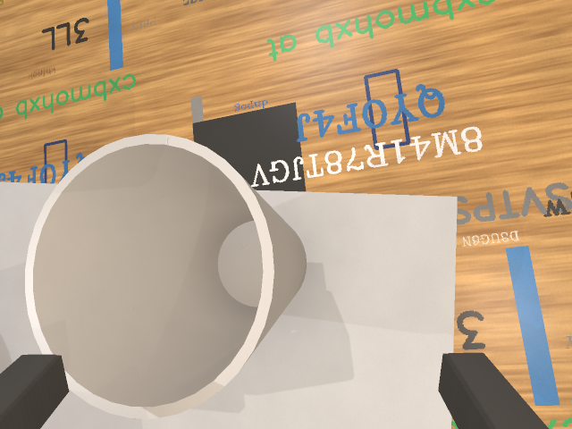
If the gripper were to line up with the cup, would it shift left or right? Reply in plain English. Answer: Left, judging by the image.
For a straight-on approach to the point at (245, 31), what lateral and vertical repositioning does the gripper need first? Reply in plain English. Answer: Shift it 1.9 centimetres left and 11.0 centimetres up.
Compute the distance along the gripper's forward axis from the finger tips to the cup. Reply in plain English. Answer: Around 7.3 centimetres to go.
Tell me whether the point at (56, 46) is left or right of the end effector. Reply in plain English. Answer: The answer is left.
do i go right to grab the point at (567, 266)? Answer yes or no. Answer: yes
how far is the point at (567, 266) in front of gripper along the direction its pointing
Reply in plain English. Answer: The point at (567, 266): 8.8 centimetres.
Determine the vertical component, in the gripper camera image, of the point at (56, 46)'s offset from the gripper's pointing line. Reply in plain English. Answer: Offset is 10.7 centimetres up.
